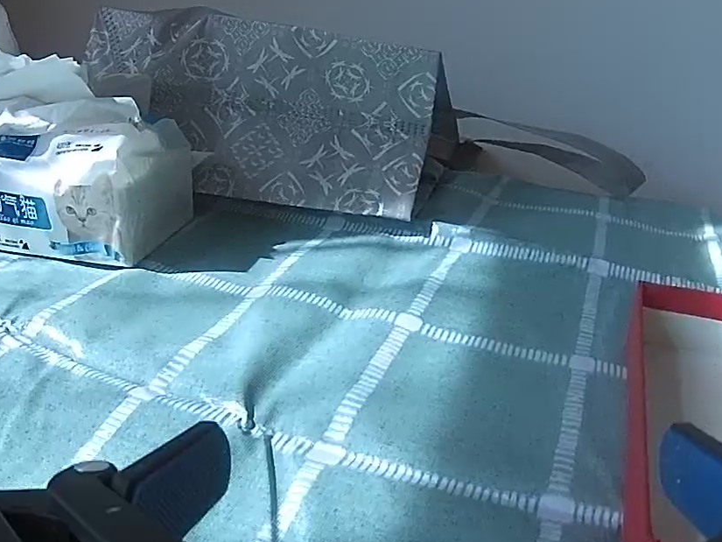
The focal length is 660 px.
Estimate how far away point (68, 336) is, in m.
0.289
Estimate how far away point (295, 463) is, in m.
0.237
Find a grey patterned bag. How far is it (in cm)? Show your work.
Pixel: (303, 117)
Edges: (264, 201), (297, 27)
Span in the image = √((297 - 264)² + (201 - 27)²) = 177 px
Actual span ≈ 12.2 cm
Distance = focal length × actual span / span in the image = 660 × 12.2 / 177 = 45.5 cm
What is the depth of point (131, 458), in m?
0.228
